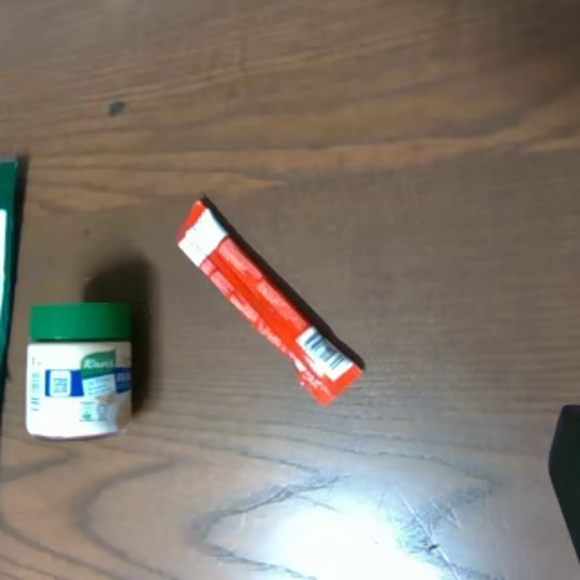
The Euclidean distance from the gripper fingertips to the red packet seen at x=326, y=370 is twenty-six centimetres.
